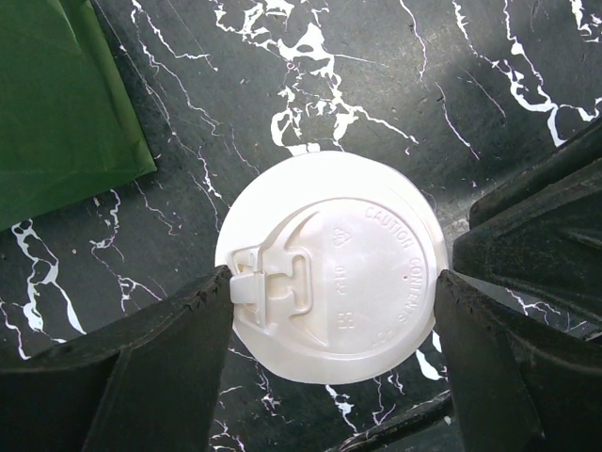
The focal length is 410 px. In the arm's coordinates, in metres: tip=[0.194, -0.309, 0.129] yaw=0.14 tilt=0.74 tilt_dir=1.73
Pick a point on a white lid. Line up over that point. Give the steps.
White lid: pixel (332, 251)
Where the gripper would land: (334, 278)
Gap right in the picture ~ -0.001 m
Gap up in the picture ~ 0.010 m
Picture right, in the arm's axes = (cos(yaw), sin(yaw)) = (cos(0.14), sin(0.14)) = (0.990, 0.140)
Picture up, in the arm's axes = (-sin(yaw), cos(yaw)) = (-0.140, 0.990)
Move = gap right * picture right + gap up * picture up = -0.001 * (0.990, 0.140) + 0.010 * (-0.140, 0.990) = (-0.002, 0.010) m
Target = tip + move = (0.194, -0.309) + (-0.002, 0.010) = (0.192, -0.299) m
Distance to move = sqrt((-0.002)**2 + 0.010**2) = 0.010 m
Lined up to begin with (within 0.02 m)? 0.010 < 0.02, so yes
